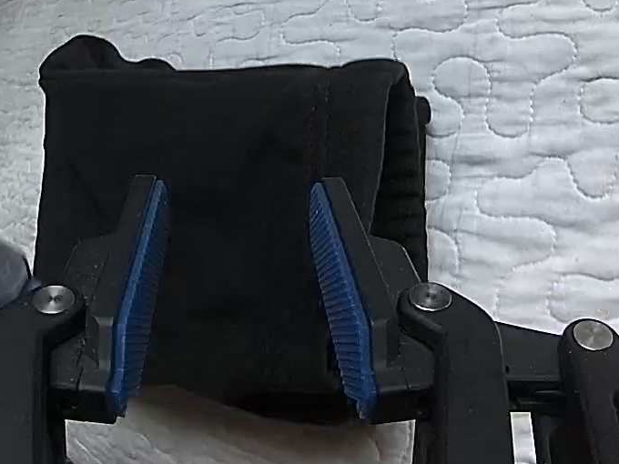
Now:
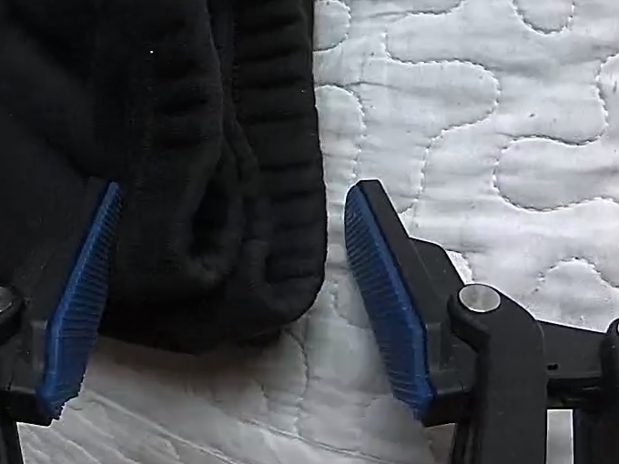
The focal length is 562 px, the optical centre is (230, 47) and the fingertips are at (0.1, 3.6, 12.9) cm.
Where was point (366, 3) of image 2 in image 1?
[463, 166]
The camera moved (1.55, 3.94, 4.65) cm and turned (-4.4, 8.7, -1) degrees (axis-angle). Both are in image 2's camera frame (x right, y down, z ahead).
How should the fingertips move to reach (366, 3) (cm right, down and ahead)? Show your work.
In image 1: (463, 166)
Lens distortion: too large to triangulate
Depth by eye ≈ 14.3 cm
Right of the camera = (x - centre x) × depth / focal length = (366 - 230) × 14.3 / 562 = 3.5 cm
Down from the camera = (y - centre y) × depth / focal length = (3 - 47) × 14.3 / 562 = -1.1 cm
Offset = (right, down, depth) - fingertips = (3.5, -1.1, 14.3) - (0.1, 3.6, 12.9) = (3.4, -4.7, 1.4) cm
Between the fingers? no
